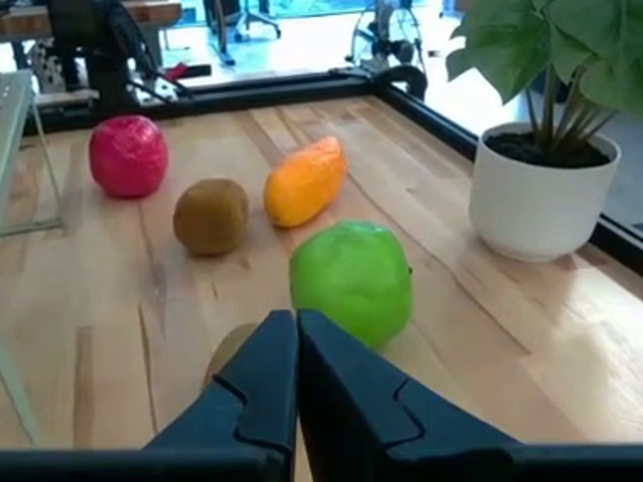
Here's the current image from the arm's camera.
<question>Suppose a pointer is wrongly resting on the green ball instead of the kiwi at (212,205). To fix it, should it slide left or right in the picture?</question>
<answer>left</answer>
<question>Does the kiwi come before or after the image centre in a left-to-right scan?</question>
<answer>before</answer>
